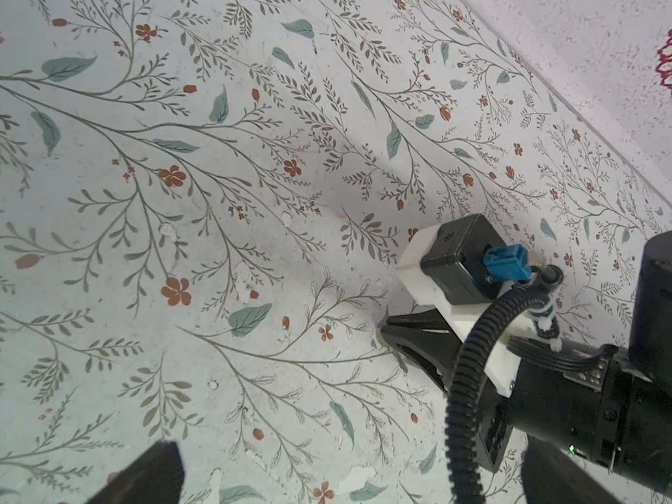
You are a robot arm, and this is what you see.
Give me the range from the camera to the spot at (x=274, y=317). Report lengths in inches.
10.7 inches.

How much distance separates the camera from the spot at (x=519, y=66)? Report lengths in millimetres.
494 millimetres.

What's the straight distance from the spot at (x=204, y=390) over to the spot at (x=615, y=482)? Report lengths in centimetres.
44.7 centimetres.

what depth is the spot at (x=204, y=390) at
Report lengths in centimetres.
24.2 centimetres.

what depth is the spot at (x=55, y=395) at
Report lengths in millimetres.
210 millimetres.

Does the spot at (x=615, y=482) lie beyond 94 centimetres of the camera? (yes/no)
No.

